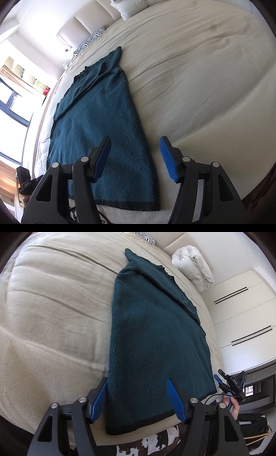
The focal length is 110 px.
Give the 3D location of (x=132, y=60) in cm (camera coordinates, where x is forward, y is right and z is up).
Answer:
(26.9, -1.0, 13.7)

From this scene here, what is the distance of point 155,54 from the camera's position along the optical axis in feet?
0.74

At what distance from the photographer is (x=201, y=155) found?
0.318 feet

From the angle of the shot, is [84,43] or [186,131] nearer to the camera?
[186,131]

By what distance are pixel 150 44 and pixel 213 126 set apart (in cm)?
27.0

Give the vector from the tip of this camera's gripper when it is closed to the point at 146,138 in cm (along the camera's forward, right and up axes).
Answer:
(1.9, 1.3, -0.2)

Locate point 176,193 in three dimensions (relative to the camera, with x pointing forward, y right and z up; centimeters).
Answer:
(8.9, 4.6, -9.6)

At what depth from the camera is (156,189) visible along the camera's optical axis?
101 millimetres

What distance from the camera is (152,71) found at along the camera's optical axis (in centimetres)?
20.1

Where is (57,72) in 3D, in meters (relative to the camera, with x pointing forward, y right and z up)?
(1.595, -1.574, 0.763)

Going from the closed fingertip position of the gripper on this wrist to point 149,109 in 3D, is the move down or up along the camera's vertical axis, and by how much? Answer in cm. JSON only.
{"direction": "up", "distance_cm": 3.9}

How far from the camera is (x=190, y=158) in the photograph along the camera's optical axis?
0.07 meters

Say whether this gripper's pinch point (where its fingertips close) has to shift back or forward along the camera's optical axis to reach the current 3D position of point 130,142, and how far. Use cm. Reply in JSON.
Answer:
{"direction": "forward", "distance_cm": 2.4}

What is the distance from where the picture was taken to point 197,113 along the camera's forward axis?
12.2 cm

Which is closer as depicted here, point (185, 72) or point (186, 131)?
point (186, 131)

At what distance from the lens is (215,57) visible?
5.19 inches

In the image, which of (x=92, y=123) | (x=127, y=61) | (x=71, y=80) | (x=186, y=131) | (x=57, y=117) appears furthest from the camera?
(x=71, y=80)

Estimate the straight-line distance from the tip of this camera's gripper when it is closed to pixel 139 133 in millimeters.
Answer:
22

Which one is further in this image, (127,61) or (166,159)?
(127,61)

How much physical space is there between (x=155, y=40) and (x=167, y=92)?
0.21m

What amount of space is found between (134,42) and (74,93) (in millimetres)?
299

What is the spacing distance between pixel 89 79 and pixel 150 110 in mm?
279

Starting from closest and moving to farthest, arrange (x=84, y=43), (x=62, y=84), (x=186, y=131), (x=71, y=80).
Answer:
(x=186, y=131)
(x=71, y=80)
(x=62, y=84)
(x=84, y=43)

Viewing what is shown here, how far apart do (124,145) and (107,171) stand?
5.4 cm

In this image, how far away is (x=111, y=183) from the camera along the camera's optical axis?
132 millimetres

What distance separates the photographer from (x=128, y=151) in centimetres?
14.6

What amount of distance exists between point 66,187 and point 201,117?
160 millimetres
